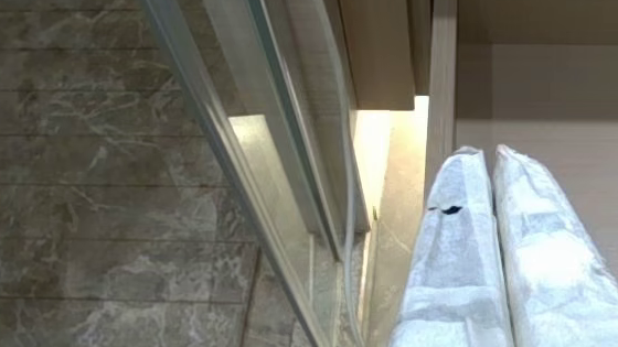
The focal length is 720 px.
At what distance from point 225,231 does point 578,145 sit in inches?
16.92

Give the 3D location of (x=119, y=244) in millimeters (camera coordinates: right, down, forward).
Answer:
(-212, 82, 866)

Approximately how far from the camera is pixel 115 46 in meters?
1.051

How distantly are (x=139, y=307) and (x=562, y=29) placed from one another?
1.730 ft

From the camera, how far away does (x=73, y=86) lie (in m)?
1.022

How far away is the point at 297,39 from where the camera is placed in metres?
0.565

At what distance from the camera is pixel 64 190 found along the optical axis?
923 mm

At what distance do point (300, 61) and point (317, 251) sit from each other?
0.700ft

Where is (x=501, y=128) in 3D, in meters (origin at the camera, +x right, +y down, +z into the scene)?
(0.164, -0.039, 0.596)

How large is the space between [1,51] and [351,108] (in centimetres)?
62.6

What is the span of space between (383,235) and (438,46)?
1.199 feet

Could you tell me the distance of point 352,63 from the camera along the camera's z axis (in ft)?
2.141

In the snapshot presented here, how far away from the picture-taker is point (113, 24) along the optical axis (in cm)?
107.7

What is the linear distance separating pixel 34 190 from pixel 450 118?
620 mm

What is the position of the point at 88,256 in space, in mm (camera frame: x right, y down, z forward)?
(-245, 95, 862)

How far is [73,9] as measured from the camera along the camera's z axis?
1.108 meters

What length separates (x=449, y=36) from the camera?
519mm

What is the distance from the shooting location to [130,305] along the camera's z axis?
81.6cm
